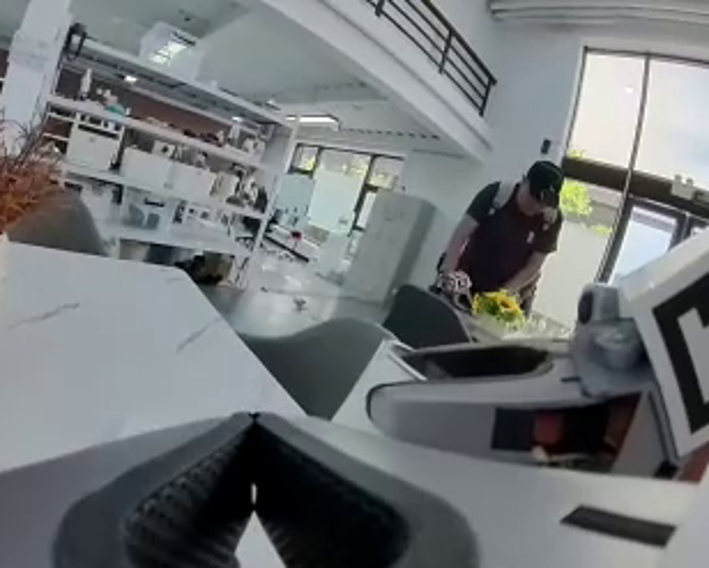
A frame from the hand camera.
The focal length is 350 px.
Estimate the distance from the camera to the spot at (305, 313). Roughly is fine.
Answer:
about 359 cm
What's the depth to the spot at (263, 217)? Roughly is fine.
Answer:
about 319 cm
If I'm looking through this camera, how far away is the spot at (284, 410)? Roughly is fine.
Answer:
about 42 cm
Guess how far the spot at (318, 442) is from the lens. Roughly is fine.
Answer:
about 9 cm
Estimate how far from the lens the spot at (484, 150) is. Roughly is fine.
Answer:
about 500 cm
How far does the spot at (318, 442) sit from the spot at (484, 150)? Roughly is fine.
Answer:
about 564 cm
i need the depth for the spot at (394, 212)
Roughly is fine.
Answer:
about 518 cm
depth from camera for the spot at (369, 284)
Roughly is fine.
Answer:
about 528 cm
